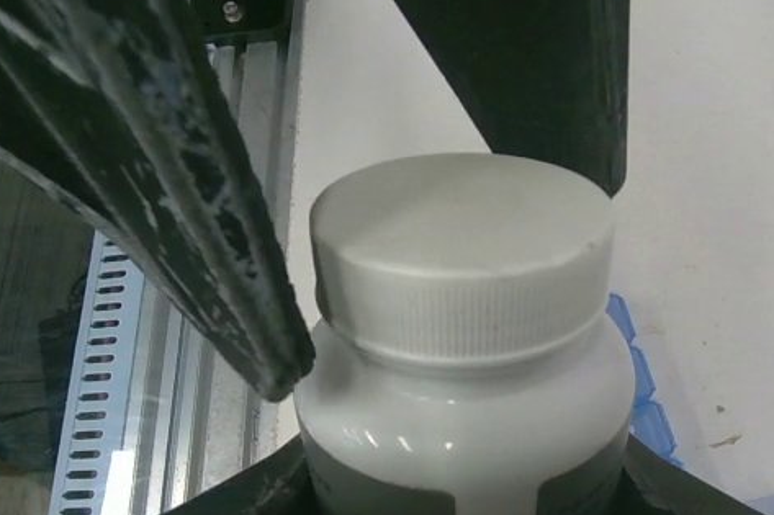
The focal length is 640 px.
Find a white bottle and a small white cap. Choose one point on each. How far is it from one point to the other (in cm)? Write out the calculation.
White bottle: pixel (463, 401), depth ≈ 8.0 cm
Small white cap: pixel (457, 259), depth ≈ 7.3 cm
Gap in the image plane ≈ 1.7 cm
Depth gap = 8.0 - 7.3 = 0.7 cm
Total distance = √(gap in the image plane² + depth gap²) = √(1.7² + 0.7²) = 1.8 cm
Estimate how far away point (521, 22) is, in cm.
9.5
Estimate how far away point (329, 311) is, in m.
0.082
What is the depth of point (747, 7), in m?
0.389
